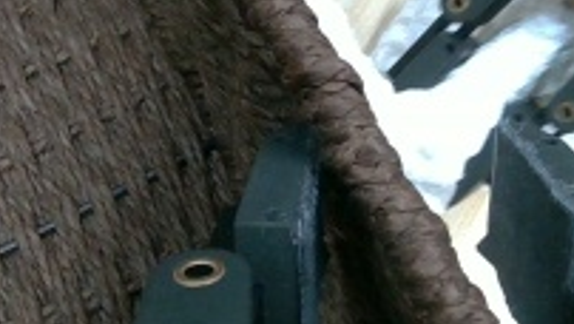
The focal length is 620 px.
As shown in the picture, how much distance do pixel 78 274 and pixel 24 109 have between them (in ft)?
0.186

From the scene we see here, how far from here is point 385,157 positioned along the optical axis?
8.9 cm

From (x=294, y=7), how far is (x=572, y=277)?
0.195ft

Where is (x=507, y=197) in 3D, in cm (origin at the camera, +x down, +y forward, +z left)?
(0.6, 9.4, -3.5)

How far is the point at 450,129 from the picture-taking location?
0.152m

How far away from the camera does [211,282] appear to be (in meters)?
0.069

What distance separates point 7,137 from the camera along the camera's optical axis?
0.200 meters

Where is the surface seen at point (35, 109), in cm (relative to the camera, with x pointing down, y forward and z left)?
(-1.7, 20.4, 7.9)

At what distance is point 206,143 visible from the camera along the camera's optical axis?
0.203m

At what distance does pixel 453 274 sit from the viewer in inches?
3.11

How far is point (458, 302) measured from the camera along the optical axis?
0.252 feet

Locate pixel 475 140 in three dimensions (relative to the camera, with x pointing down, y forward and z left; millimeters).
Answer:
(-5, 151, -48)

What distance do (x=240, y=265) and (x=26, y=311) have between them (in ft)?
0.436

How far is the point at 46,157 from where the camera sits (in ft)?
0.652

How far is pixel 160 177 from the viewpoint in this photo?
198 mm
